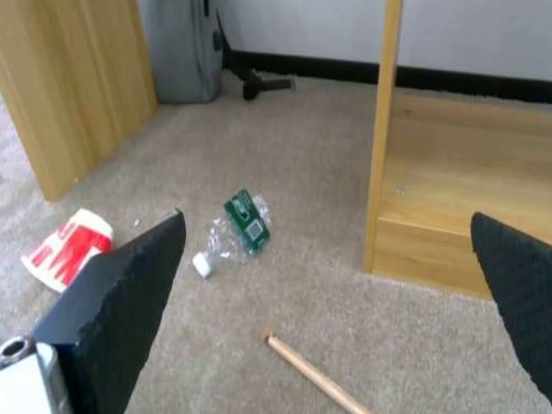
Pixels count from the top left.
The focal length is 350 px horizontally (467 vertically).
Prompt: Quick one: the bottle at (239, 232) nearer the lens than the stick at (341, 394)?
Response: Nope.

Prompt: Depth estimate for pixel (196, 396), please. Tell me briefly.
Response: The camera is 472 mm from pixel (196, 396).

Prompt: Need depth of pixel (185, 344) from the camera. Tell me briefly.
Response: Somewhere near 528 mm.

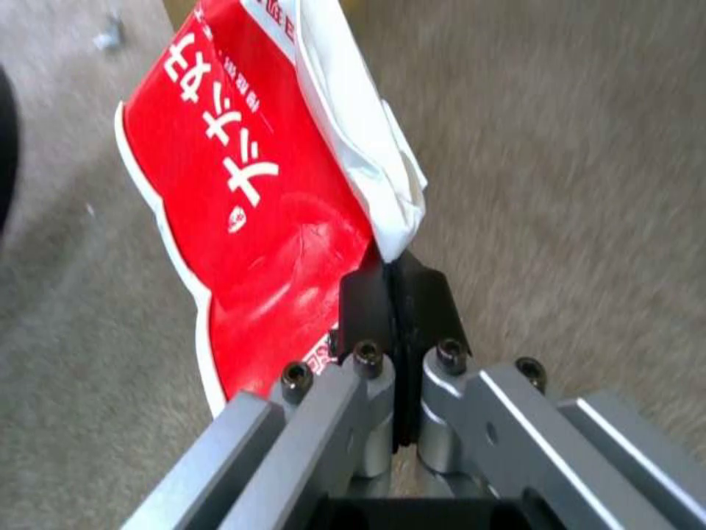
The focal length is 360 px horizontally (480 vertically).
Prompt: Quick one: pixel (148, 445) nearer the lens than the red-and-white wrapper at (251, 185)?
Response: Nope.

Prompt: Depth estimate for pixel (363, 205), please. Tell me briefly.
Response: The camera is 129 mm from pixel (363, 205).

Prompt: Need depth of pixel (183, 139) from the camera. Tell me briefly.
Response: Somewhere near 170 mm.

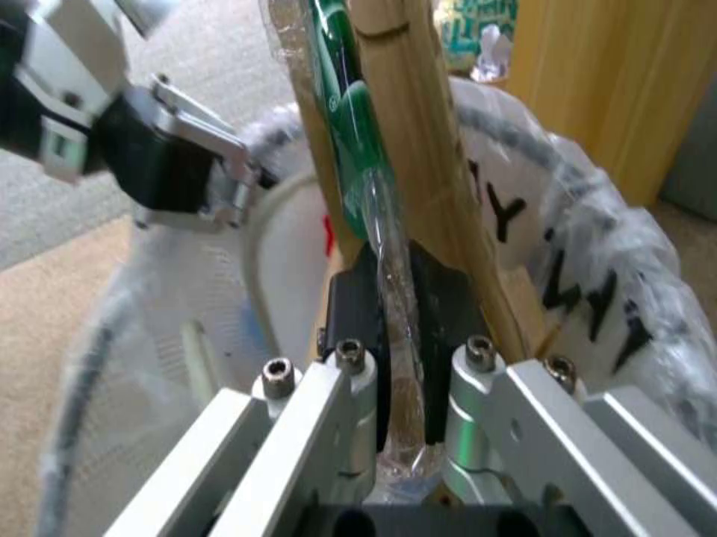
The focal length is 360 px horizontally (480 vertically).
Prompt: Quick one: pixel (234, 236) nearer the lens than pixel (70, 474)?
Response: Nope.

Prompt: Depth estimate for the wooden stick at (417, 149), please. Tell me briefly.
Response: The camera is 127 mm from the wooden stick at (417, 149).

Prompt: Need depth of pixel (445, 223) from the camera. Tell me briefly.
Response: Somewhere near 137 mm.

